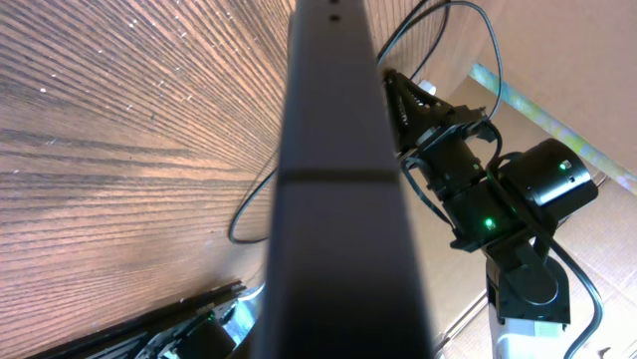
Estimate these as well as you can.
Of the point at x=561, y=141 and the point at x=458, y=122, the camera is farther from the point at x=561, y=141.
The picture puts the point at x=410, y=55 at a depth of 0.416 m.
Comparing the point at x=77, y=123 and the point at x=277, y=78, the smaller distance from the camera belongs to the point at x=77, y=123.
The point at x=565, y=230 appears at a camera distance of 0.845 m.
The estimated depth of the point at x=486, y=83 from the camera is 0.934 m.
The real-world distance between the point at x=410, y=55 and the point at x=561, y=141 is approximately 0.721 m.
